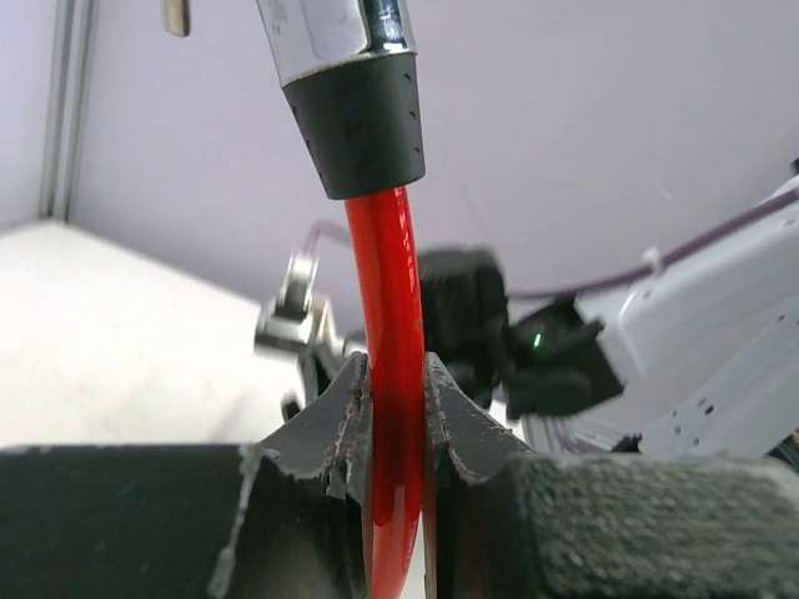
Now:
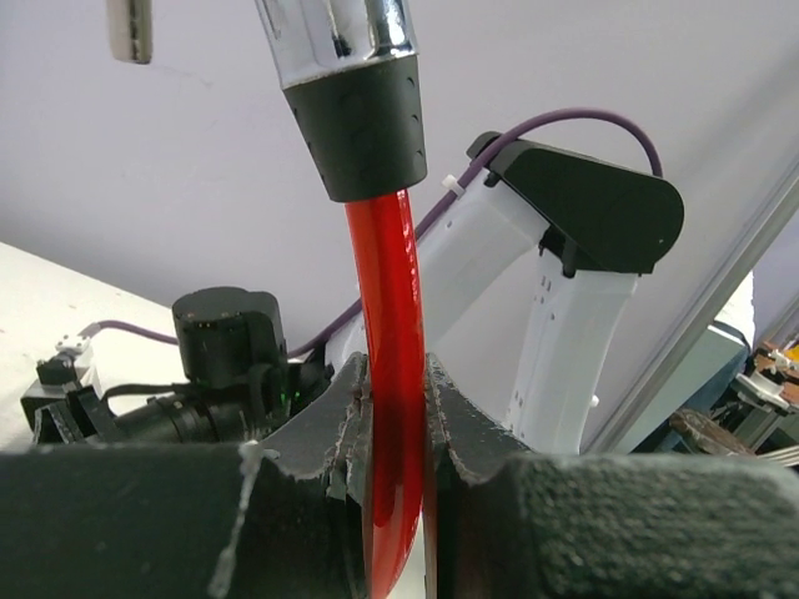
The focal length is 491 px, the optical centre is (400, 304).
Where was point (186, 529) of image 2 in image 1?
on the gripper
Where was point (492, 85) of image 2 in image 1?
[590, 66]
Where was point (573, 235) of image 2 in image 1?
moved
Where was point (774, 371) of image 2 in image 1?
out of view
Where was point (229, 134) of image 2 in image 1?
hidden
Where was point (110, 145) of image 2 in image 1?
[205, 146]
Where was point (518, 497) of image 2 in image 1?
on the gripper
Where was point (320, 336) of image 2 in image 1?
moved
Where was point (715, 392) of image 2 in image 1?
out of view
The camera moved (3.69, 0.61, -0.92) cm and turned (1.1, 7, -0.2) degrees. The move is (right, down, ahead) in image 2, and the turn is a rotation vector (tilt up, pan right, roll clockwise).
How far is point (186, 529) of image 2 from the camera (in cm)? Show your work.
Same point in image 1: it moves with the camera, so can't triangulate
Estimated depth ≈ 3.2 cm
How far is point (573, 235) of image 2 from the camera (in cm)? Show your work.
Same point in image 1: it moved, so can't triangulate
Estimated depth ≈ 30.0 cm
